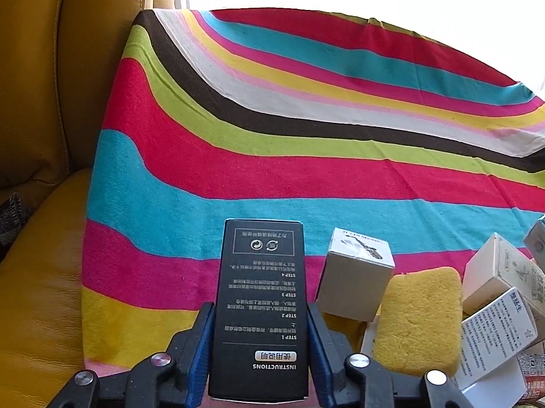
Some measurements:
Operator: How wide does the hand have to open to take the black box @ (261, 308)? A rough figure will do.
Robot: 4 cm
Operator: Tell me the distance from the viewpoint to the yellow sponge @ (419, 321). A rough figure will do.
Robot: 11 cm
